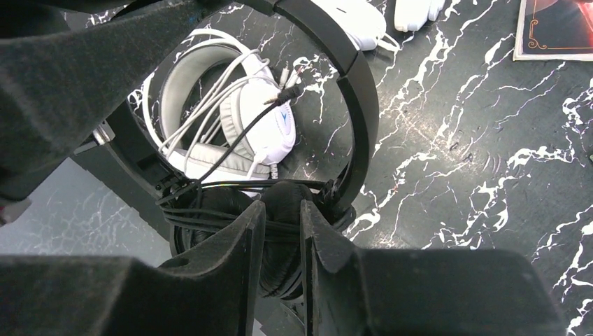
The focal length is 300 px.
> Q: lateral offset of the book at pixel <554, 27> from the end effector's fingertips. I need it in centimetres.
28.5 centimetres to the right
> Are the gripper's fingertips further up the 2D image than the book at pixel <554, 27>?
no
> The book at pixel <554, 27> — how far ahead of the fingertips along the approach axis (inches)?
9.3 inches
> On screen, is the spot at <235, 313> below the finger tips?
yes
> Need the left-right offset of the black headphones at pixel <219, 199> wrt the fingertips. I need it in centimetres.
4.3 centimetres to the left
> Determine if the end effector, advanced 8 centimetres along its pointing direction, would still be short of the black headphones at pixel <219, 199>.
no
